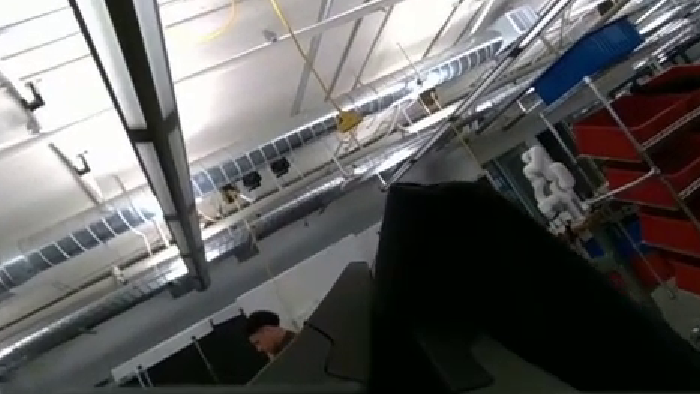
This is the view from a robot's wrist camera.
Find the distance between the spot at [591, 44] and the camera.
approx. 118.3 in
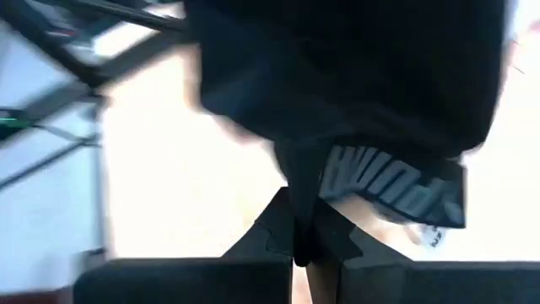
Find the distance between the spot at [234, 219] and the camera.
approx. 14.1 in
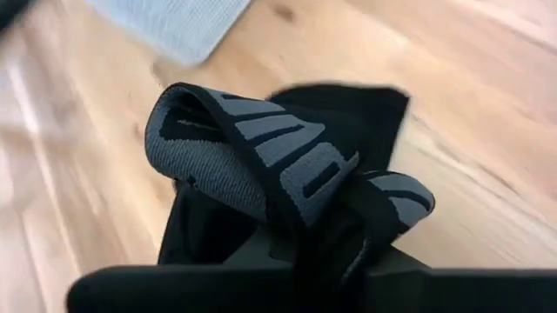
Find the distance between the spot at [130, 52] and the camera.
approx. 13.0 in
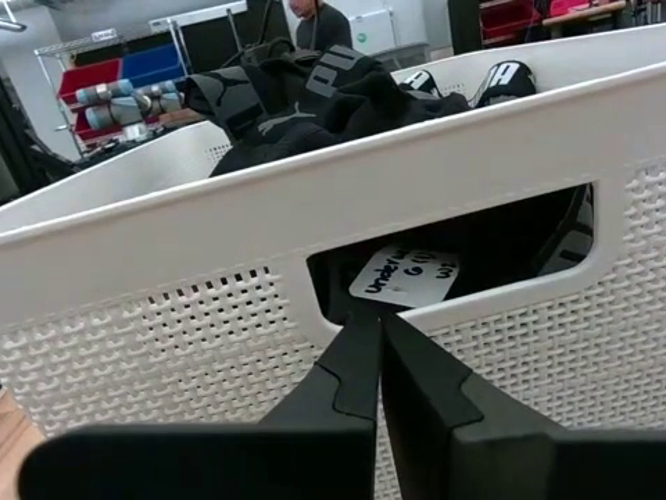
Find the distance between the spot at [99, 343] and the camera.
approx. 5.1 in
